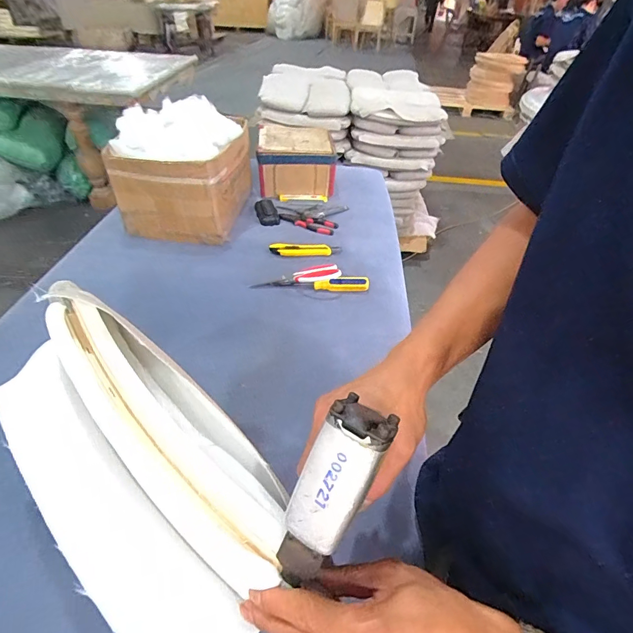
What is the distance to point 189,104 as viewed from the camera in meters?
0.87

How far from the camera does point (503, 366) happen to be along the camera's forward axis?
0.29m

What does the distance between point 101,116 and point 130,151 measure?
5.712 ft

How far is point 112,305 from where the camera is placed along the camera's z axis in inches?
28.53

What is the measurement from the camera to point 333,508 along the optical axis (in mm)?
236

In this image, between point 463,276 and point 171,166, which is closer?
point 463,276

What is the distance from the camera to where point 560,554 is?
0.810 feet

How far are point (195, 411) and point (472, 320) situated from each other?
26.7 centimetres

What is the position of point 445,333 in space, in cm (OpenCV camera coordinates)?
(10.7, 1.4, 32.0)

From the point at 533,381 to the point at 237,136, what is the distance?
0.83m

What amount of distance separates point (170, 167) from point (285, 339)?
432 millimetres

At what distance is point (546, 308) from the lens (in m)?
0.25

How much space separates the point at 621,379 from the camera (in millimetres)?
200

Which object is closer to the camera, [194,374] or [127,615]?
[127,615]

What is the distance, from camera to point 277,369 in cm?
65.6

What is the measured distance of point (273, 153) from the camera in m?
1.02

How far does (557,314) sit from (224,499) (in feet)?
0.90

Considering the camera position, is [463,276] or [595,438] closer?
[595,438]

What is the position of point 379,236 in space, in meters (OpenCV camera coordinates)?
(0.162, -0.205, 0.990)

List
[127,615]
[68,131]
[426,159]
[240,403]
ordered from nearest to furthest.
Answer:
[127,615] → [240,403] → [426,159] → [68,131]

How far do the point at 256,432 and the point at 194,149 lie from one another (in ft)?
2.05

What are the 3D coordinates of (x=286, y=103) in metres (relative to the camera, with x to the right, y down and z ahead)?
(-0.145, -1.023, 1.851)

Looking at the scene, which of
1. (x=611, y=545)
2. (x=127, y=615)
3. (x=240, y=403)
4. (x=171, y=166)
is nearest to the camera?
(x=611, y=545)
